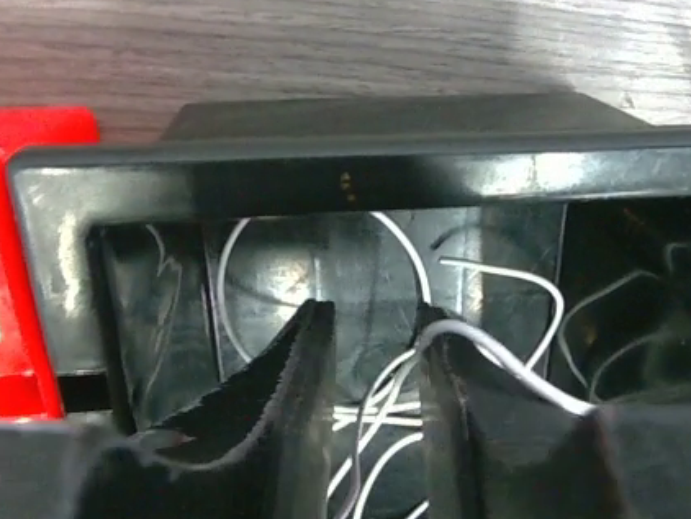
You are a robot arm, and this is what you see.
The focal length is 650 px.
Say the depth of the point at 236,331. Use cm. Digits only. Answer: 17.6
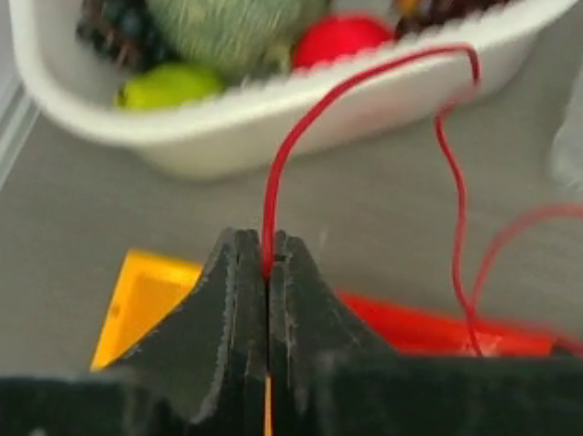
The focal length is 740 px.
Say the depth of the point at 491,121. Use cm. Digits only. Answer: 50.7
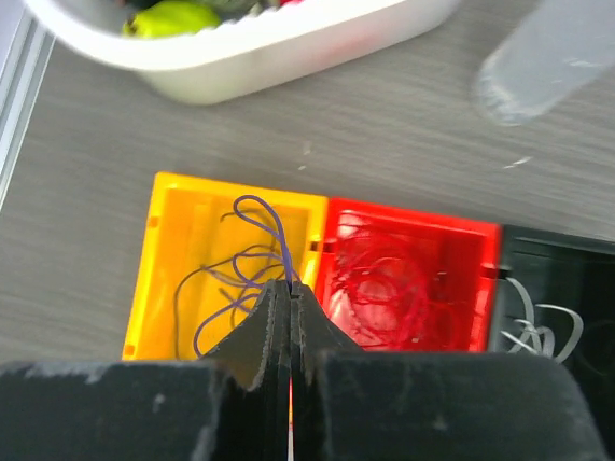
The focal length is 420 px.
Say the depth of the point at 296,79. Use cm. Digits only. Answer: 37.6
